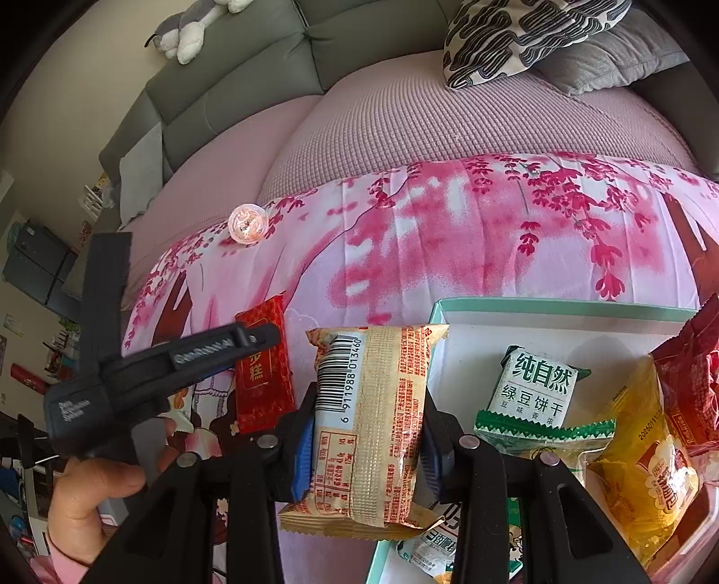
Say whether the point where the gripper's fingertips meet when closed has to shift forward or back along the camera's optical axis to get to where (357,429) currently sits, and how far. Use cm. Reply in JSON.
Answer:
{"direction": "back", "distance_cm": 3.8}

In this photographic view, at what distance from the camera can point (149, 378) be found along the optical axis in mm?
88

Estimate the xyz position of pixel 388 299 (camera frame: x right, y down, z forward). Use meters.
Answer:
(0.017, -0.012, 0.197)

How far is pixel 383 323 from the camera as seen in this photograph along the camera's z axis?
0.626 ft

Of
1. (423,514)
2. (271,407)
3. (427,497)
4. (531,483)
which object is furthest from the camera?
(271,407)

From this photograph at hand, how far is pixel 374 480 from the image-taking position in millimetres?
83

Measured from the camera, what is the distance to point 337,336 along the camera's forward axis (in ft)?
0.360

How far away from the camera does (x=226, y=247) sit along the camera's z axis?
0.315 m

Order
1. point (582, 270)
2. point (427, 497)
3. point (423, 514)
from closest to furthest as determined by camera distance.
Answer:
point (423, 514) → point (427, 497) → point (582, 270)

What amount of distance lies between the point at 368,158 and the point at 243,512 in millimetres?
343

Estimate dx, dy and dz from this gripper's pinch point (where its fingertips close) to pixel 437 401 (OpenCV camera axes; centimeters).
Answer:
(4.2, 1.3, 2.5)

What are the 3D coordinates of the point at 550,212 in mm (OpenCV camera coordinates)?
(144, -81, 168)

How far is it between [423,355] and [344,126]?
0.380m

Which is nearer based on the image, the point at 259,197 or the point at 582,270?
the point at 582,270

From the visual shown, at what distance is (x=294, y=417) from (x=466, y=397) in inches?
4.01

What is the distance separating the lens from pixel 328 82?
0.589 m

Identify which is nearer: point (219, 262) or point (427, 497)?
point (427, 497)

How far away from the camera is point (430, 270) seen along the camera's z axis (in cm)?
19.2

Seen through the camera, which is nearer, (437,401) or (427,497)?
(427,497)

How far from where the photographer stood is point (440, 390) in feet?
0.512

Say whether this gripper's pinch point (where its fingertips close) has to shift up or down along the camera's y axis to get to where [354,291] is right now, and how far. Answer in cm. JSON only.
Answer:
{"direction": "up", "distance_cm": 5.6}

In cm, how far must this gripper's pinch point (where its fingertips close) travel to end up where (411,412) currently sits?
3.9

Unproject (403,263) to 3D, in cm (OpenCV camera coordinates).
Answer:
(2.9, -4.0, 20.3)

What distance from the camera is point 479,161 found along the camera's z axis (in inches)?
8.59

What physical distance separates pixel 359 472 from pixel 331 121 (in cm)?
47.1

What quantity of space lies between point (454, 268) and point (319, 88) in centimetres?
80.3

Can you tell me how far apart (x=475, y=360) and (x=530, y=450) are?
0.068m
